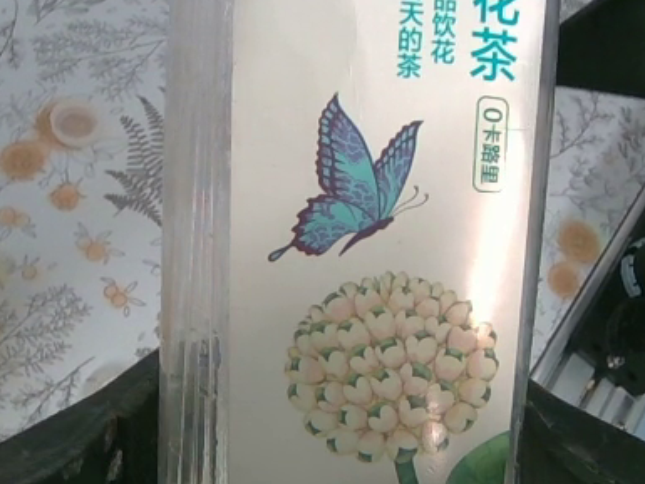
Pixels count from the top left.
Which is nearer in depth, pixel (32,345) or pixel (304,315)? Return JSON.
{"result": "pixel (304,315)"}
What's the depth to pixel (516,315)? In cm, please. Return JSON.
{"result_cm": 9.0}
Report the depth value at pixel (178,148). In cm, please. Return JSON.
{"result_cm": 9.2}
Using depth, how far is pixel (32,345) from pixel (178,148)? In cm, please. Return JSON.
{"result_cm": 35.8}
